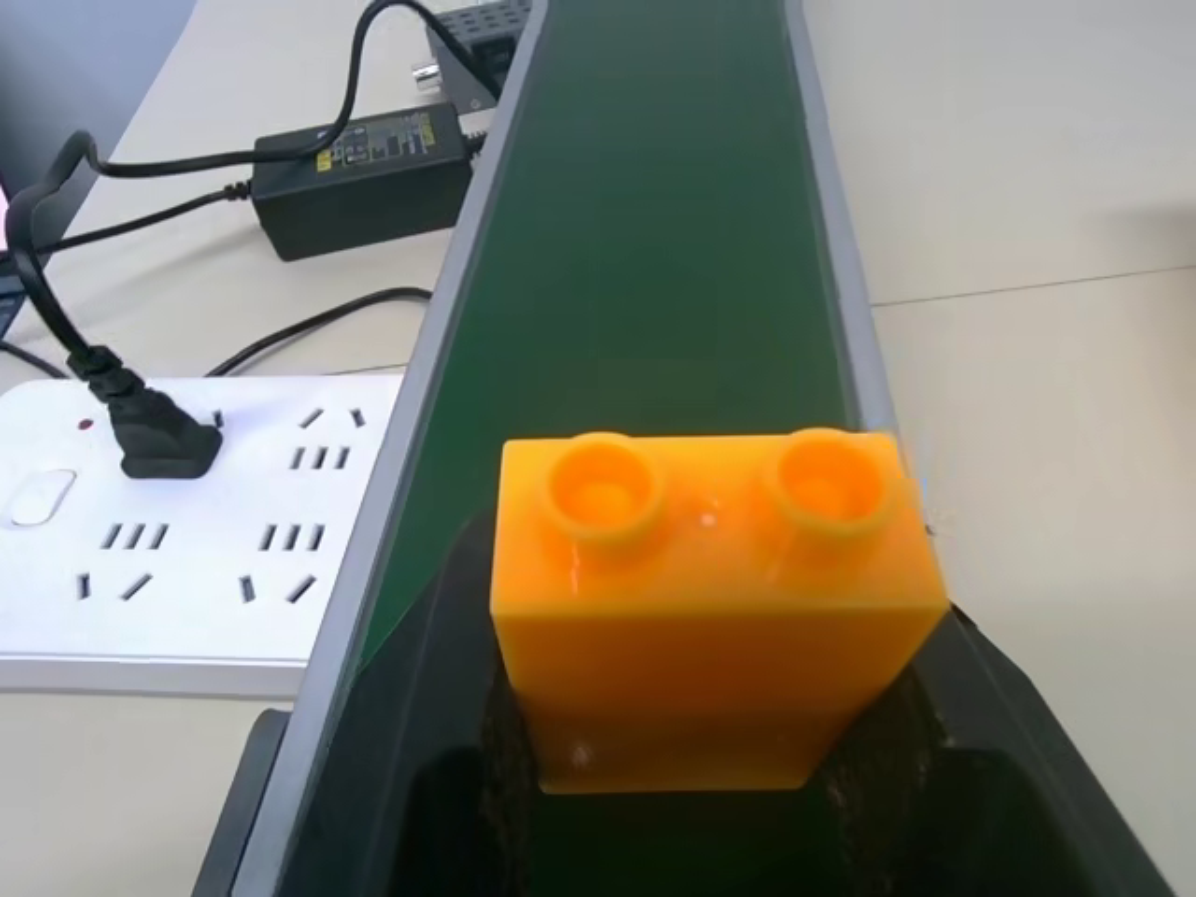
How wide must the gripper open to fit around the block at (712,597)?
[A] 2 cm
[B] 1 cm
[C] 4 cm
[C]
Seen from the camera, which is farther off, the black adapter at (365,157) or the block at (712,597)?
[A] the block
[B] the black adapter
[B]
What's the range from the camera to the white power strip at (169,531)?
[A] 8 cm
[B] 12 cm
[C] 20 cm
[C]
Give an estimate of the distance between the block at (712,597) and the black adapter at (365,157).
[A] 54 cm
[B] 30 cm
[B]
